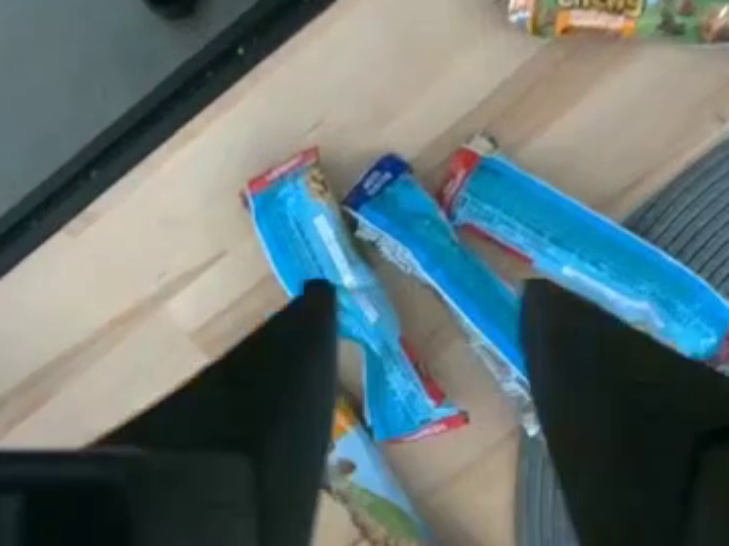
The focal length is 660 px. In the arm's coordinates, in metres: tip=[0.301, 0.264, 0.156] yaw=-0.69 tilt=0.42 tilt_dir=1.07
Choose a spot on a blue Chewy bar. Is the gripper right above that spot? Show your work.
Blue Chewy bar: pixel (300, 229)
Spot straight below the gripper: (440, 269)
Offset right in the image ≈ -0.053 m
Offset up in the image ≈ 0.014 m
Image right, in the arm's axes = (cos(yaw), sin(yaw)) = (cos(-0.69), sin(-0.69)) = (0.771, -0.637)
Image up, in the arm's axes = (-sin(yaw), cos(yaw)) = (0.637, 0.771)
Move = offset right · image right + offset up · image up = -0.053 · (0.771, -0.637) + 0.014 · (0.637, 0.771) = (-0.032, 0.045) m
New position = tip + move = (0.301, 0.264) + (-0.032, 0.045) = (0.269, 0.309) m
Length of the move = √((-0.032)² + 0.045²) = 0.055 m
Lined up (within 0.02 m)? 0.055 ≥ 0.02, so no
